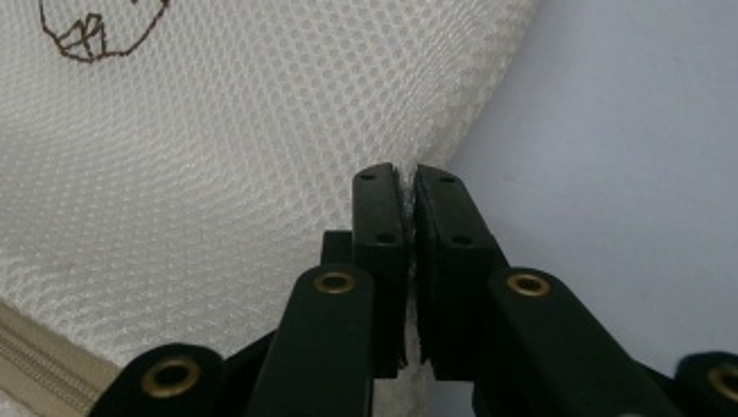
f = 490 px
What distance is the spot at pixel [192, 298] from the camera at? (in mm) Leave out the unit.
99
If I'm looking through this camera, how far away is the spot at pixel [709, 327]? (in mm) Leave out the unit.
109
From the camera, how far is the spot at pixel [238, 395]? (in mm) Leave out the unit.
63
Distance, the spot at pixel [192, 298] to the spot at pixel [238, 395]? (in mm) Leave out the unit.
41
